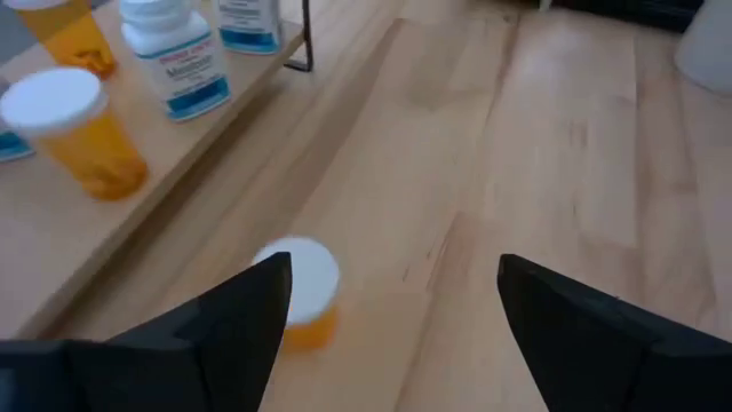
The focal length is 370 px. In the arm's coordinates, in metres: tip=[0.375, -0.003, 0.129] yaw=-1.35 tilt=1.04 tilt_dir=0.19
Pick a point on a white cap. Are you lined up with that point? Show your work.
White cap: at (316, 275)
Spot straight below the gripper: (373, 391)
Error right in the image ≈ -0.033 m
Error up in the image ≈ 0.037 m
Image right, in the arm's axes = (cos(yaw), sin(yaw)) = (cos(-1.35), sin(-1.35)) = (0.219, -0.976)
Image up, in the arm's axes = (-sin(yaw), cos(yaw)) = (0.976, 0.219)
Move = error right × image right + error up × image up = -0.033 × (0.219, -0.976) + 0.037 × (0.976, 0.219) = (0.029, 0.040) m
Goal = tip + move = (0.375, -0.003) + (0.029, 0.040) = (0.404, 0.037) m
Length of the move = √(0.029² + 0.040²) = 0.049 m
Lined up (within 0.02 m)? 0.049 ≥ 0.02, so no
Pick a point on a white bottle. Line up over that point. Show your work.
White bottle: at (166, 30)
Spot straight below the gripper: (373, 391)
Error right in the image ≈ -0.132 m
Error up in the image ≈ 0.169 m
Image right, in the arm's axes = (cos(yaw), sin(yaw)) = (cos(-1.35), sin(-1.35)) = (0.219, -0.976)
Image up, in the arm's axes = (-sin(yaw), cos(yaw)) = (0.976, 0.219)
Move = error right × image right + error up × image up = -0.132 × (0.219, -0.976) + 0.169 × (0.976, 0.219) = (0.136, 0.166) m
Goal = tip + move = (0.375, -0.003) + (0.136, 0.166) = (0.511, 0.163) m
Length of the move = √(0.136² + 0.166²) = 0.215 m
Lined up before the move (within 0.02 m)? 0.215 ≥ 0.02, so no
